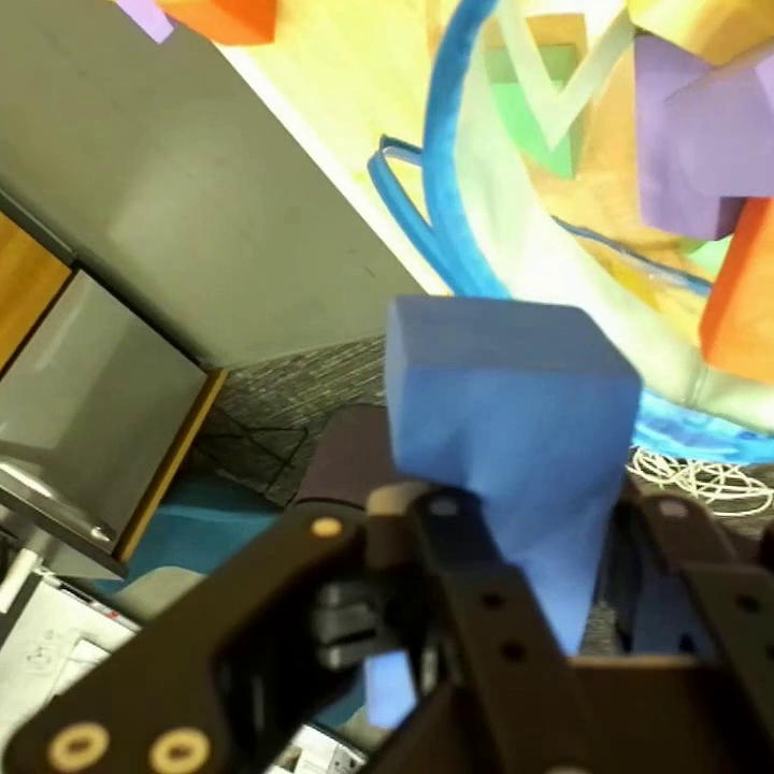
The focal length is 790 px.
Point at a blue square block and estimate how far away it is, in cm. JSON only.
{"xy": [513, 398], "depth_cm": 13.0}
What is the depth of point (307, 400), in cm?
259.4
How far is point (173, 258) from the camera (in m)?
2.283
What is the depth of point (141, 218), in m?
2.194
